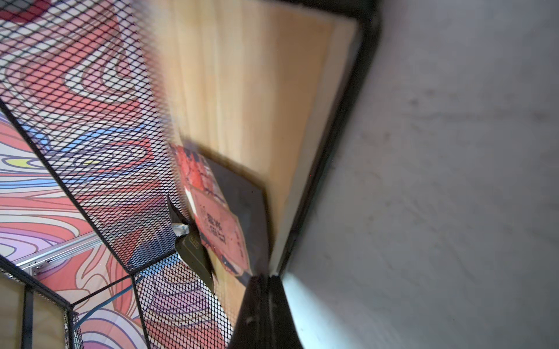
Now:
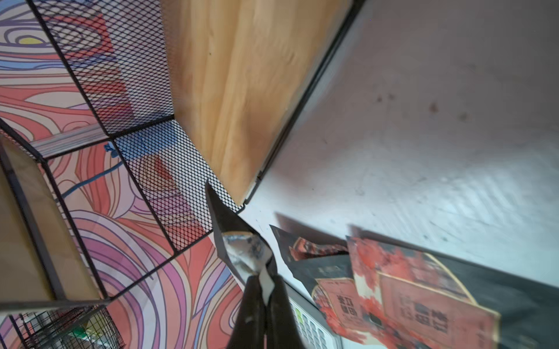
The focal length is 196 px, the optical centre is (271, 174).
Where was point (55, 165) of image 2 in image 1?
[91, 258]
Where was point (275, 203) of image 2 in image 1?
out of view
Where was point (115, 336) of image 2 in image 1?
out of view
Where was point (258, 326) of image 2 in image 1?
on the gripper
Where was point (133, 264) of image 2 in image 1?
out of view
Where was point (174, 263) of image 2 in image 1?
out of view
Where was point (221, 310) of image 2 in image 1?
out of view
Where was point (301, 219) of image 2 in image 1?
out of view
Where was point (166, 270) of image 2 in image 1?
out of view
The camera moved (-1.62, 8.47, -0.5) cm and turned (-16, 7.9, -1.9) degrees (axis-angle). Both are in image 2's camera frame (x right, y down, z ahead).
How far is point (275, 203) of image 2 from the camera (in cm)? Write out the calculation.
Same point in image 1: out of view, so can't triangulate
Depth ≈ 20.3 cm
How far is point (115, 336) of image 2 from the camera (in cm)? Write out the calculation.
Same point in image 1: out of view, so can't triangulate
Depth ≈ 44.2 cm
